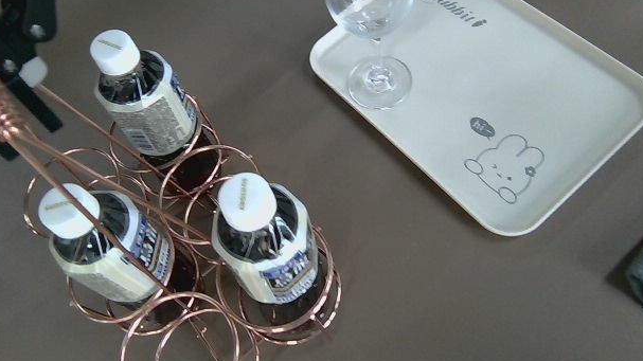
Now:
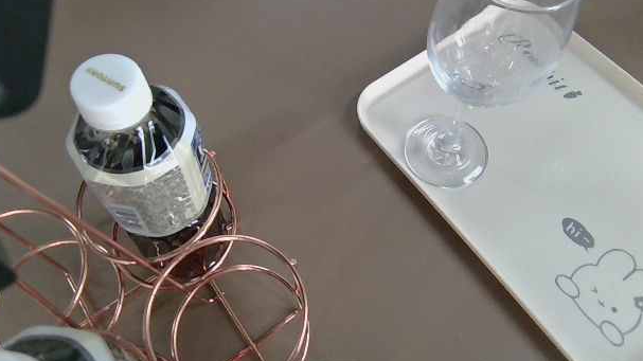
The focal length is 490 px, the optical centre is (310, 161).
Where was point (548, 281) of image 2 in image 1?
[458, 164]
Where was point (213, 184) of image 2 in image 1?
[196, 118]
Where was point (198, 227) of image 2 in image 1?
[188, 145]
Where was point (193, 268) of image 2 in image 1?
[195, 183]
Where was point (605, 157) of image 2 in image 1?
[504, 68]
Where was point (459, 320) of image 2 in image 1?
[393, 200]
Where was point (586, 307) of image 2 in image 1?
[487, 179]
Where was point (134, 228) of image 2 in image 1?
[145, 149]
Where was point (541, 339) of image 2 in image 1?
[454, 205]
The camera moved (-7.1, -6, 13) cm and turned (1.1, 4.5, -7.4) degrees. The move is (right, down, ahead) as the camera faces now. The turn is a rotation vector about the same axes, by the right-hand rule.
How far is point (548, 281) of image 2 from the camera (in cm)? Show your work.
Match in image 1: (458, 164)
Lens distortion: small
Corrected for the turn = (458, 164) rotated by (-1.1, -4.5, 7.4) degrees = (415, 189)
Shift in x = 415 - 548 = -133 px
Pixels from centre = 415 - 310 = 105 px
Depth = (focal length × move right - pixels from centre × move ahead) / shift = (490 × (-7.1) - 105 × 13) / (-133) = (-3479 - 1365) / (-133) = -4844 / (-133) = 36.4 cm
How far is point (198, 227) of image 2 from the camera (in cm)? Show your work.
Match in image 1: (188, 145)
Lens distortion: small
Corrected for the turn = (188, 145) rotated by (-1.1, -4.5, 7.4) degrees = (149, 136)
Shift in y = 136 - 227 = -91 px
Pixels from centre = 136 - 161 = -25 px
Depth = (focal length × move down - pixels from centre × move ahead) / shift = (490 × (-6) - (-25) × 13) / (-91) = (-2940 - (-325)) / (-91) = -2615 / (-91) = 28.7 cm
